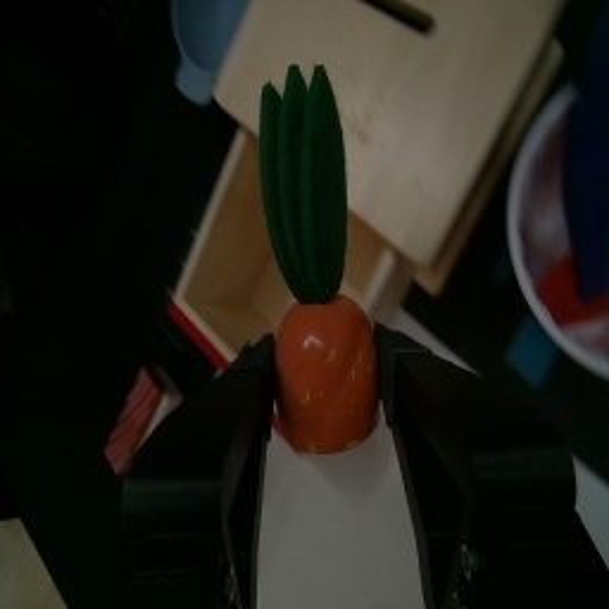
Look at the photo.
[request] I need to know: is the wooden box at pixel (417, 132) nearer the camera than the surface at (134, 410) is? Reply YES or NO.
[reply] YES
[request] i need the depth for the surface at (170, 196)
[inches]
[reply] 14.3 in
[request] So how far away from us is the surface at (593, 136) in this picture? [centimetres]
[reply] 15.2 cm
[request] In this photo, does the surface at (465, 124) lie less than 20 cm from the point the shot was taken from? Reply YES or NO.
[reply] YES
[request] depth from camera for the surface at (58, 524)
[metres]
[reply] 0.396 m
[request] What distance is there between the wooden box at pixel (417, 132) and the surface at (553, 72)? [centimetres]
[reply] 13.9 cm
